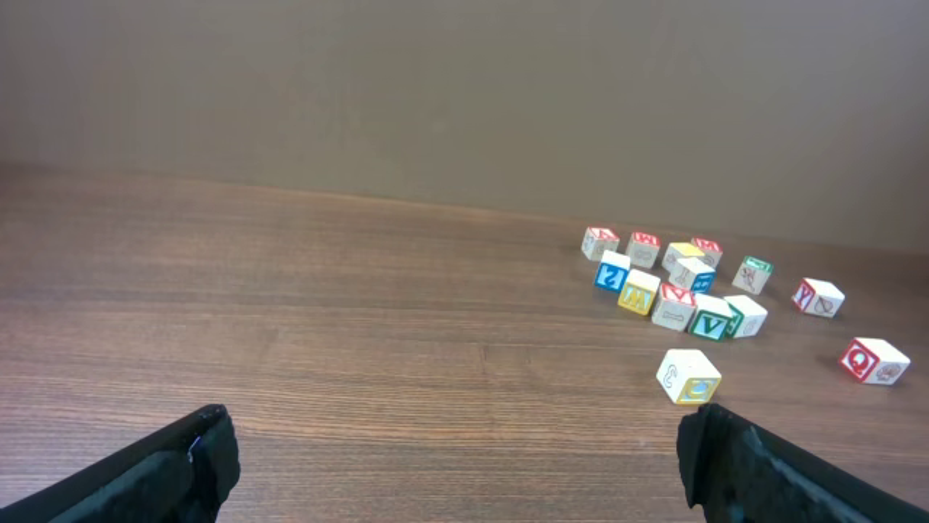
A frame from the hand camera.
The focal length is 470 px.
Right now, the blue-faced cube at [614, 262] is 42.7 cm from the gripper tips.
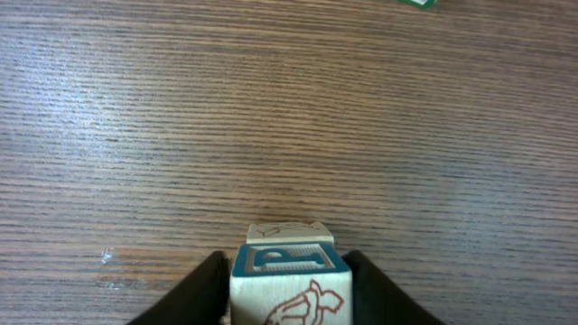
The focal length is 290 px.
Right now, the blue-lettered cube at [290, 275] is 2.6 cm from the gripper tips.
